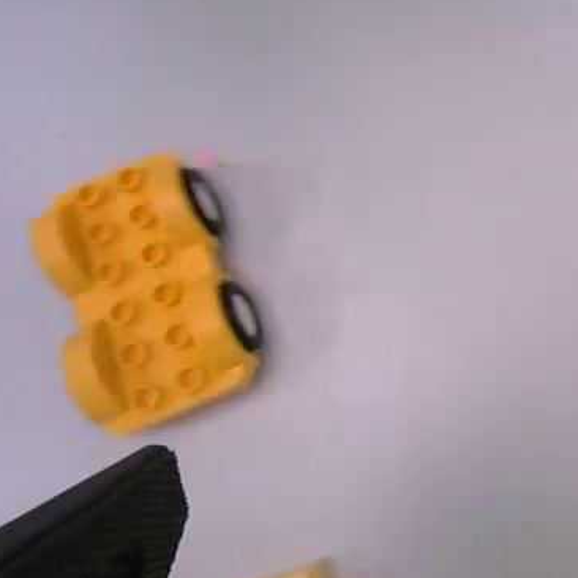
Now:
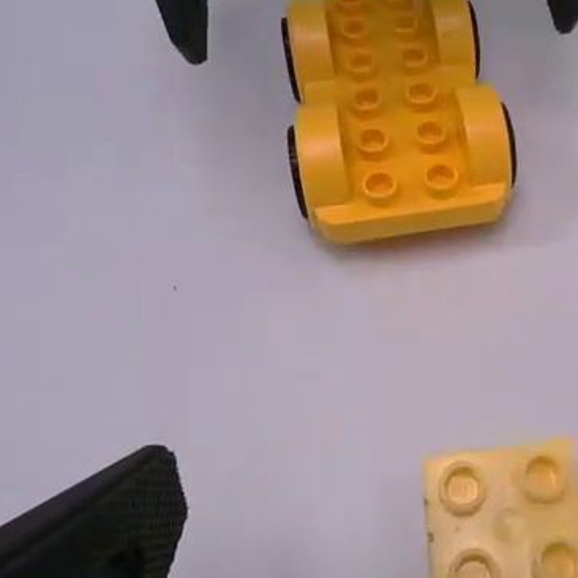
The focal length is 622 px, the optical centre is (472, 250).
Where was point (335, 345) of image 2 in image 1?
hidden
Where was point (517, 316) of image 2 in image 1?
[283, 452]
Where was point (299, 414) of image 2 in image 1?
hidden
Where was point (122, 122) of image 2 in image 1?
out of view
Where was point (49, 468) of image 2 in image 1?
out of view
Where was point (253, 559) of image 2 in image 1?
out of view
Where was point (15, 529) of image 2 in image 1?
on the gripper
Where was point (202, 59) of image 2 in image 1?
out of view
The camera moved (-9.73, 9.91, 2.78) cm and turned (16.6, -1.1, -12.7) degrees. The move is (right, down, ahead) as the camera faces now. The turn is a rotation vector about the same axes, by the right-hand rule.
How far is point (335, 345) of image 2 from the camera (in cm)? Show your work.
Match in image 1: hidden, so can't triangulate
Estimated depth: about 16.2 cm
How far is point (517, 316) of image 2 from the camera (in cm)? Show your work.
Match in image 1: (283, 452)
Lens distortion: small
Without the rotation = (283, 452) rotated by (-16.6, 1.1, 12.7) degrees = (204, 619)
Parallax in x = 204 - 517 = -313 px
Pixels from centre = 204 - 472 = -268 px
Depth = (focal length * move right - pixels from centre * move ahead) / parallax = (622 * (-9.73) - (-268) * 2.78) / (-313) = (-6052.06 - (-745.04)) / (-313) = -5307.02 / (-313) = 17.0 cm
